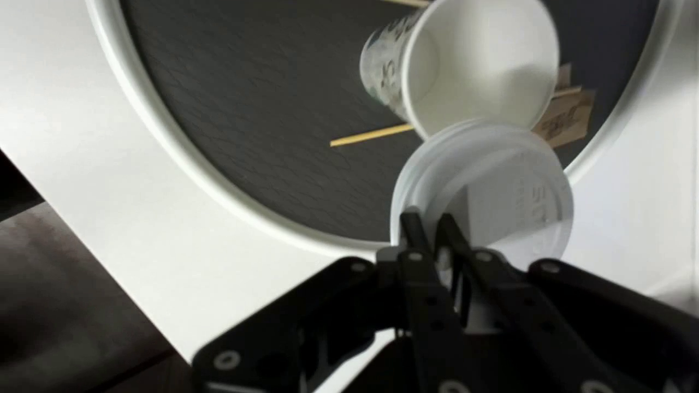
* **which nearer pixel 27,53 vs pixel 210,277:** pixel 27,53
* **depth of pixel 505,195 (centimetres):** 16.2
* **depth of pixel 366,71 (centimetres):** 27.8
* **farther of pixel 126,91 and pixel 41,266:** pixel 41,266
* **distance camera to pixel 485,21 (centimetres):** 18.1
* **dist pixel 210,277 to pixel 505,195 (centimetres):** 27.1
